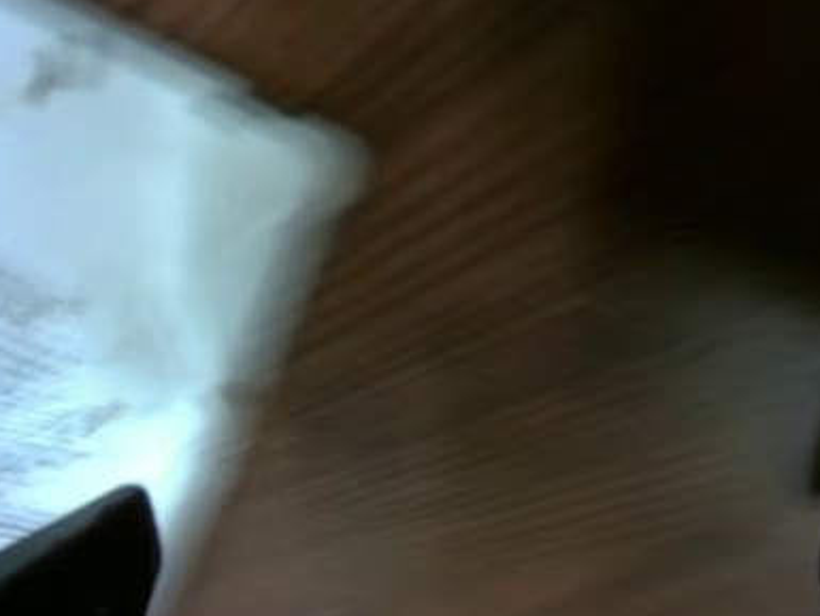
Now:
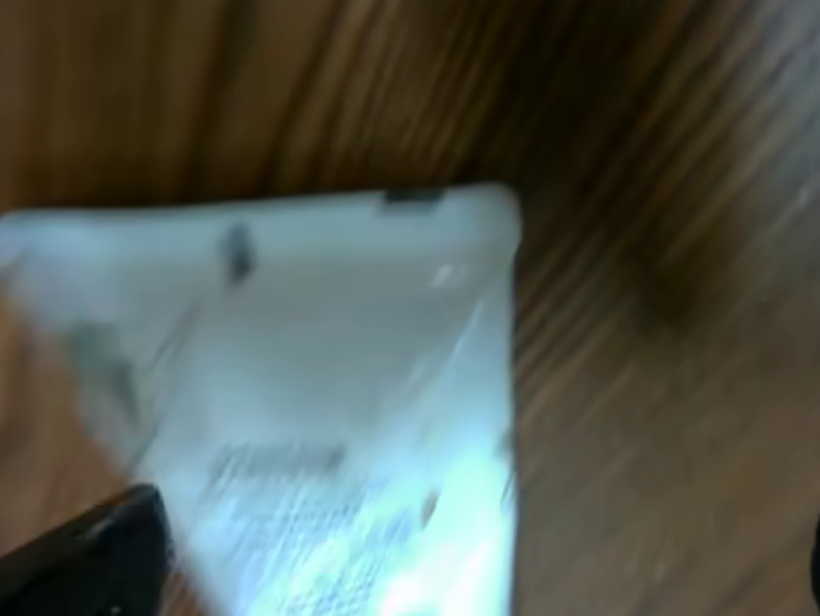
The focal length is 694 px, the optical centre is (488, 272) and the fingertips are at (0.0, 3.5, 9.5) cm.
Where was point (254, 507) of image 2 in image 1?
out of view
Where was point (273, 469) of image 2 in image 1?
out of view
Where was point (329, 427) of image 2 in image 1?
[57, 275]
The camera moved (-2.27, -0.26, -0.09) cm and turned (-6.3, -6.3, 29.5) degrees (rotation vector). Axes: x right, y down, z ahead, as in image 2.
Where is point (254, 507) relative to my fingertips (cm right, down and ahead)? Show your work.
Match in image 1: out of view, so can't triangulate
Depth by eye ~ 14.1 cm
Right of the camera = (x - centre x) * depth / focal length = (254 - 488) * 14.1 / 694 = -4.8 cm
Down from the camera = (y - centre y) * depth / focal length = (507 - 272) * 14.1 / 694 = 4.8 cm
Offset = (right, down, depth) - fingertips = (-4.8, 4.8, 14.1) - (0.0, 3.5, 9.5) = (-4.8, 1.3, 4.6) cm
Would the fingertips close on that exact spot? no
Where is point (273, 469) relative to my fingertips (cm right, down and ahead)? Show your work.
Match in image 1: out of view, so can't triangulate
Depth by eye ~ 13.5 cm
Right of the camera = (x - centre x) * depth / focal length = (273 - 488) * 13.5 / 694 = -4.2 cm
Down from the camera = (y - centre y) * depth / focal length = (469 - 272) * 13.5 / 694 = 3.8 cm
Offset = (right, down, depth) - fingertips = (-4.2, 3.8, 13.5) - (0.0, 3.5, 9.5) = (-4.2, 0.3, 4.0) cm
Would the fingertips close on that exact spot? no
